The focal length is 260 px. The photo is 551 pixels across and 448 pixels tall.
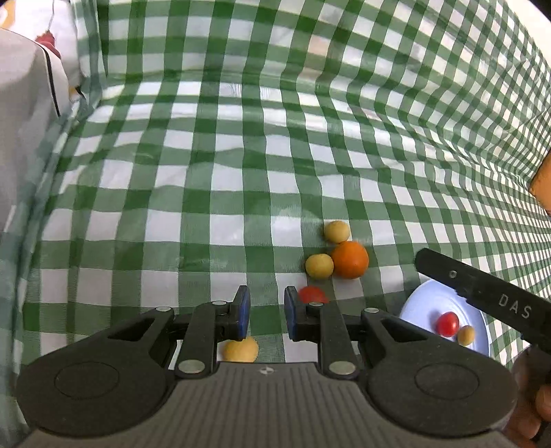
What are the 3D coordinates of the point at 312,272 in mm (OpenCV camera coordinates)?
(42, 41, 243)

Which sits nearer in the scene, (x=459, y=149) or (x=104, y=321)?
(x=104, y=321)

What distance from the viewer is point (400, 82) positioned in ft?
1.222

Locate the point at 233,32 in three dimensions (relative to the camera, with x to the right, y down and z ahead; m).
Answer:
(-0.051, -0.284, 0.287)

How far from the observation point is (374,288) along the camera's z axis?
26.0cm

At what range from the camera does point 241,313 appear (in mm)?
104

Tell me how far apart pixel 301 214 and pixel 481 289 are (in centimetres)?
19.9

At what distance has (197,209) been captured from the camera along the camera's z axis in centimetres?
24.3

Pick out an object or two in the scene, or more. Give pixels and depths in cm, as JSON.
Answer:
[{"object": "pale blue plate", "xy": [424, 306], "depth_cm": 25.7}, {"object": "red tomato", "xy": [447, 324], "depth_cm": 23.4}, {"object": "small yellow fruit", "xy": [466, 334], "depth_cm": 23.3}, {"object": "orange", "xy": [350, 259], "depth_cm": 24.1}]

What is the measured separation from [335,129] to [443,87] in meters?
0.292

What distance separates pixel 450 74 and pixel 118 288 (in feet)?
2.075

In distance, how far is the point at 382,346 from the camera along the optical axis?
0.221ft

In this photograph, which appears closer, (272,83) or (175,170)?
(175,170)

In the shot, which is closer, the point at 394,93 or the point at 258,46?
the point at 258,46

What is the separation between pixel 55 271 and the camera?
0.559ft

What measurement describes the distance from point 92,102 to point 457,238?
0.584 metres

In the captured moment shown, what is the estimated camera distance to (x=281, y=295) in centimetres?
23.3

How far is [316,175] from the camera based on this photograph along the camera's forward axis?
303 mm
